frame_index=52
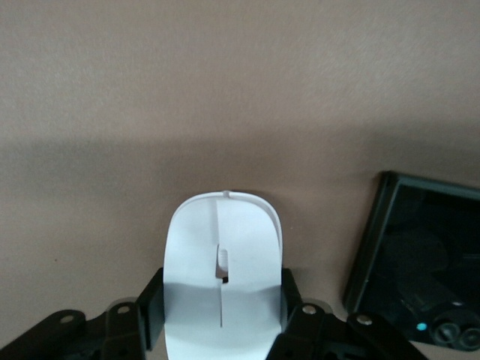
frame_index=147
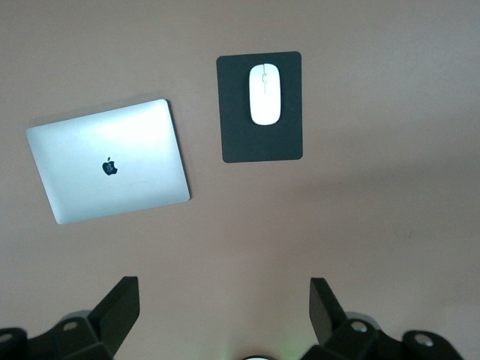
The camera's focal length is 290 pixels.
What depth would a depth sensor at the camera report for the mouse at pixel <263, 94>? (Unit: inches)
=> 21.7 inches
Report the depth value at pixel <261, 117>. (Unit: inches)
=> 22.3 inches
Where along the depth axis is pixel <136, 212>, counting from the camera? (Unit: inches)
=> 24.9 inches
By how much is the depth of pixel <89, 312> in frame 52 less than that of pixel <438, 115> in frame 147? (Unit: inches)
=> 16.2 inches
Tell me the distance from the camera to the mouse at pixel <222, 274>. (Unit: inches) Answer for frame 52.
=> 5.4 inches
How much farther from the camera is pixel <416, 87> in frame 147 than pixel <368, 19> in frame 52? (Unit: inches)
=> 17.2 inches
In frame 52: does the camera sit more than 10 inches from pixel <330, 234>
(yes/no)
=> no
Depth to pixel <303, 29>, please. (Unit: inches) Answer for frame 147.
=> 21.6 inches
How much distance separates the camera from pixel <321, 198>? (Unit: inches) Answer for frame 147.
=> 24.2 inches
